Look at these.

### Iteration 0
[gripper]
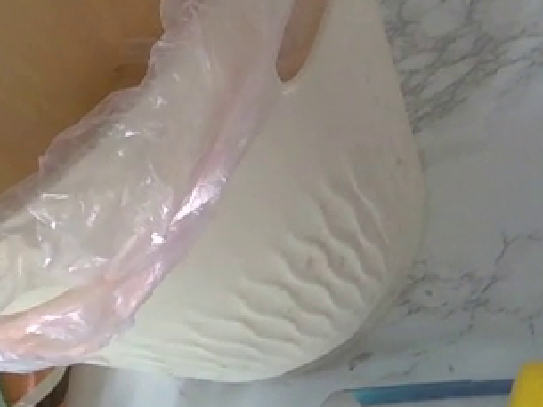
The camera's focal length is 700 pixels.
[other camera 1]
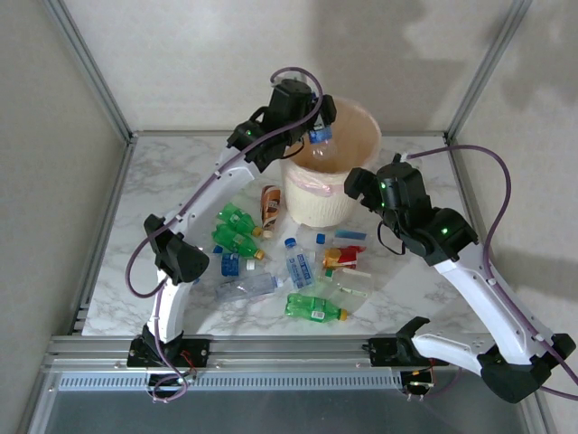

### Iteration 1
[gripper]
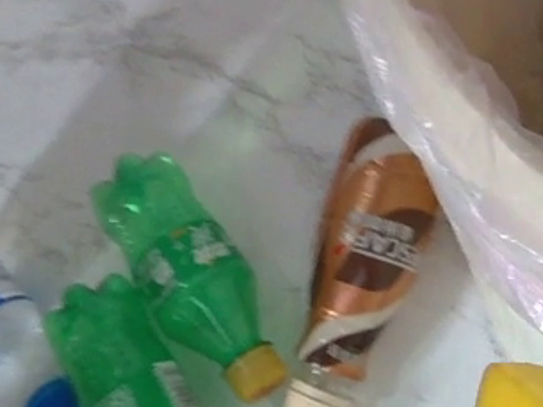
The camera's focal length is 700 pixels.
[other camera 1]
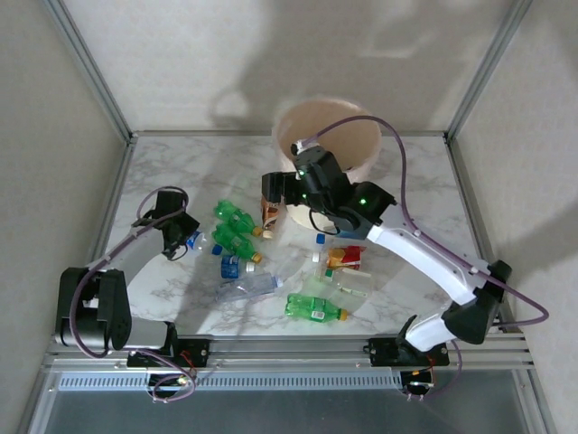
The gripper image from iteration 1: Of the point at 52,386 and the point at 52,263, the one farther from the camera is the point at 52,263.
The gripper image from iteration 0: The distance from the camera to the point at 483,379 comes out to 0.387 m.
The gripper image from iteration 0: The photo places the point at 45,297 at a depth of 0.167 m.
